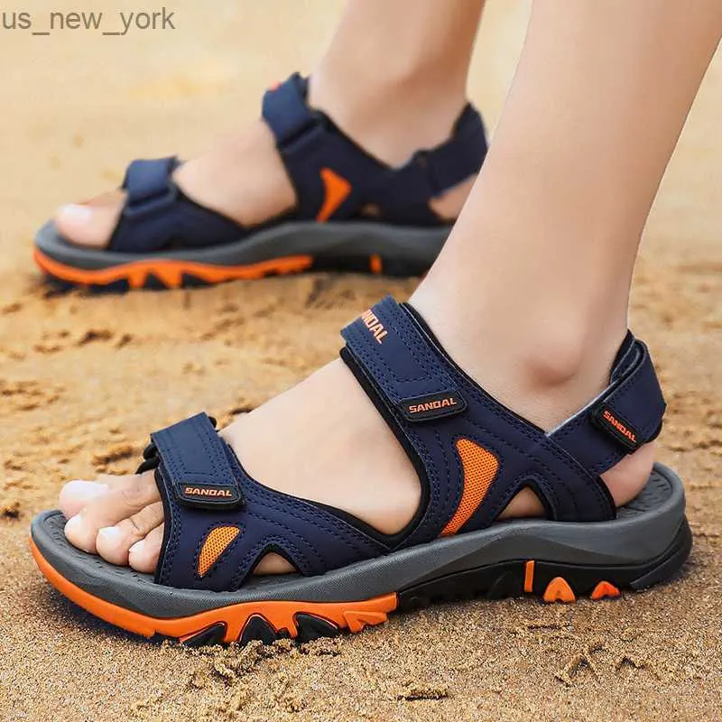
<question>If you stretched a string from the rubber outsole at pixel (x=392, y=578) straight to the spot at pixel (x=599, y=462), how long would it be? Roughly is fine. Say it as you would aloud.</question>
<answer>ten centimetres</answer>
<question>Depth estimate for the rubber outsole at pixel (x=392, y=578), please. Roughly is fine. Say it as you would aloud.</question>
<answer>seventy-two centimetres</answer>
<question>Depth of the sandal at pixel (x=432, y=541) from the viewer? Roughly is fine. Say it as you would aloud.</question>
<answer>seventy-two centimetres</answer>
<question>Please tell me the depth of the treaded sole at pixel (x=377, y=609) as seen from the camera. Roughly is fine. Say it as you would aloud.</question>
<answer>seventy-two centimetres</answer>
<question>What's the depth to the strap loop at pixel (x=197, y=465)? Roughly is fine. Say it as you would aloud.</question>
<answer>seventy-two centimetres</answer>
